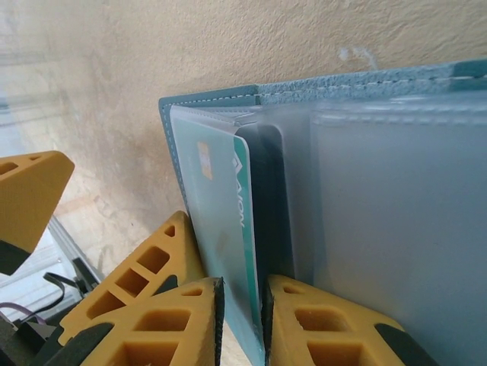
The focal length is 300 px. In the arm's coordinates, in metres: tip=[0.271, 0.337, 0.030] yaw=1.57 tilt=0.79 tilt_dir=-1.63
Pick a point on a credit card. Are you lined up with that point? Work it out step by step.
Credit card: pixel (224, 221)
Where the gripper would land if lowered straight down: (243, 289)
Gap right in the picture: about -0.008 m
Gap up in the picture: about 0.021 m
Picture right, in the arm's axes = (cos(yaw), sin(yaw)) = (cos(1.57), sin(1.57)) = (0.001, 1.000)
Picture up, in the arm's axes = (-sin(yaw), cos(yaw)) = (-1.000, 0.001)
Move = gap right * picture right + gap up * picture up = -0.008 * (0.001, 1.000) + 0.021 * (-1.000, 0.001) = (-0.021, -0.008) m
Goal = tip + move = (0.271, 0.337) + (-0.021, -0.008) = (0.250, 0.329) m
Distance to move = sqrt((-0.021)^2 + (-0.008)^2) = 0.022 m
Lined up (within 0.02 m)? 0.022 >= 0.02, so no
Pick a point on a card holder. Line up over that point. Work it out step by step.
Card holder: pixel (365, 84)
Where the gripper would land if lowered straight down: (243, 289)
Gap right in the picture: about 0.022 m
Gap up in the picture: about 0.062 m
Picture right, in the arm's axes = (cos(yaw), sin(yaw)) = (cos(1.57), sin(1.57)) = (0.001, 1.000)
Picture up, in the arm's axes = (-sin(yaw), cos(yaw)) = (-1.000, 0.001)
Move = gap right * picture right + gap up * picture up = 0.022 * (0.001, 1.000) + 0.062 * (-1.000, 0.001) = (-0.062, 0.022) m
Goal = tip + move = (0.271, 0.337) + (-0.062, 0.022) = (0.209, 0.359) m
Distance to move = sqrt((-0.062)^2 + 0.022^2) = 0.066 m
Lined up already (within 0.02 m)? 0.066 >= 0.02, so no
